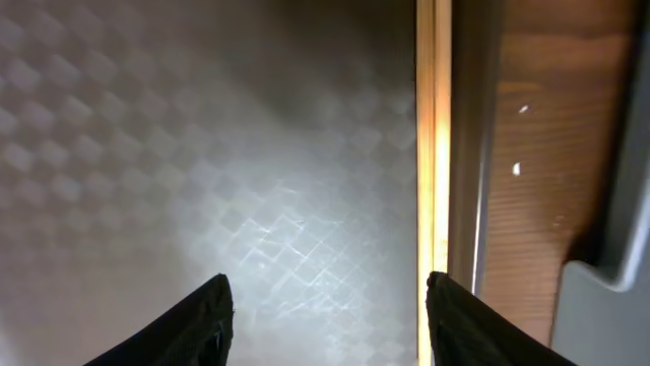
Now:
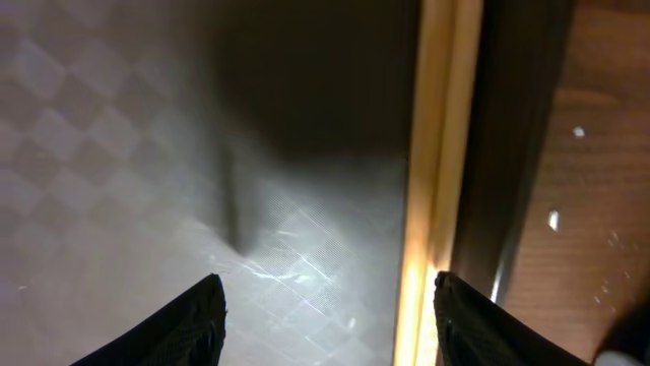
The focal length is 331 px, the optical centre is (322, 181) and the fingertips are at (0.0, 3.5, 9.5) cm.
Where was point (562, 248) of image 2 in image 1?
[524, 189]
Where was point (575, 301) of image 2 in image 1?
[540, 227]
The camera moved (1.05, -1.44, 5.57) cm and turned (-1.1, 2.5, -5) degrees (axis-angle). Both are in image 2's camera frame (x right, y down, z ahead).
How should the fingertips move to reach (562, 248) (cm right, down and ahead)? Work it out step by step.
Match in image 1: (524, 189)
Lens distortion: small
With the camera's turn undone = (524, 189) rotated by (1.1, -2.5, 5) degrees = (503, 199)
Parallax in x = 503 - 562 = -59 px
Pixels from centre = 503 - 322 = 181 px
Depth = (focal length × move right - pixels from centre × move ahead) / parallax = (331 × 1.05 - 181 × 5.57) / (-59) = (347.55 - 1008.17) / (-59) = -660.62 / (-59) = 11.2 cm
Right of the camera = (x - centre x) × depth / focal length = (562 - 322) × 11.2 / 331 = 8.1 cm
Down from the camera = (y - centre y) × depth / focal length = (248 - 181) × 11.2 / 331 = 2.3 cm
From the fingertips = (right, down, depth) - fingertips = (8.1, 2.3, 11.2) - (0.0, 3.5, 9.5) = (8.1, -1.2, 1.7) cm
Would the fingertips close on that exact spot? no
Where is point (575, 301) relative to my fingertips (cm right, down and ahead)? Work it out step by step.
Match in image 1: (540, 227)
Lens distortion: small
With the camera's turn undone = (540, 227) rotated by (1.1, -2.5, 5) degrees = (515, 237)
Parallax in y = 237 - 301 = -64 px
Pixels from centre = 237 - 181 = 56 px
Depth = (focal length × move down - pixels from centre × move ahead) / parallax = (331 × (-1.44) - 56 × 5.57) / (-64) = (-476.64 - 311.92) / (-64) = -788.56 / (-64) = 12.3 cm
Right of the camera ≈ 9.6 cm
Down from the camera ≈ 4.5 cm
From the fingertips = (right, down, depth) - fingertips = (9.6, 4.5, 12.3) - (0.0, 3.5, 9.5) = (9.6, 1.0, 2.8) cm
Would the fingertips close on that exact spot? no
